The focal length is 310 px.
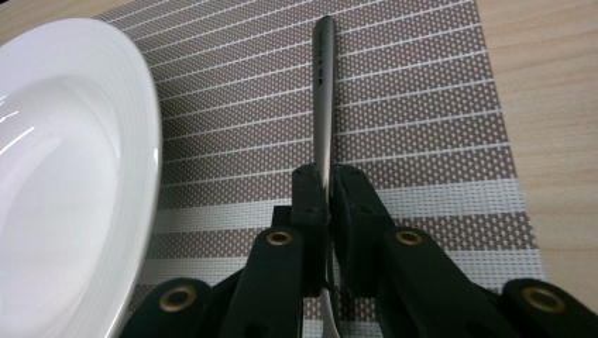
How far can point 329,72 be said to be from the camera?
131 millimetres

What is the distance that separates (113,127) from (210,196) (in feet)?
0.211

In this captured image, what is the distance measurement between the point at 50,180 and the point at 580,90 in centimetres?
24.9

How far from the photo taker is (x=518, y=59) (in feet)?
0.363

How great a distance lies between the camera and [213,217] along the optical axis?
13.7 centimetres

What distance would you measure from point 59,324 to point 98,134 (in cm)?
9.4

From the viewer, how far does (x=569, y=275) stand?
89 mm

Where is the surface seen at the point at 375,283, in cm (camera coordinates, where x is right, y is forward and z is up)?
(1.9, 7.6, -2.9)

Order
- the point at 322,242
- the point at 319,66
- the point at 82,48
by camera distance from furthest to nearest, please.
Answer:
the point at 82,48
the point at 319,66
the point at 322,242

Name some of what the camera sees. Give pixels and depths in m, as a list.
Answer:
- slim metal utensil [325,85]: 0.130 m
- white plate [64,175]: 0.171 m
- striped placemat [423,106]: 0.118 m

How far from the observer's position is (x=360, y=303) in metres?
0.088

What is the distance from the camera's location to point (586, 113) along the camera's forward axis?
0.099 metres

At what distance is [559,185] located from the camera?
95 millimetres

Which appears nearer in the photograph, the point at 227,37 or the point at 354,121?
the point at 354,121

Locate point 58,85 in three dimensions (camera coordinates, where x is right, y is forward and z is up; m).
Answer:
(-0.132, 0.168, 0.046)

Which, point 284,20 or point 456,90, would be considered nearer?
point 456,90

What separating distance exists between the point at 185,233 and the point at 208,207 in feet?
0.051

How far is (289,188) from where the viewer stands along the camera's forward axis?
12.7 centimetres
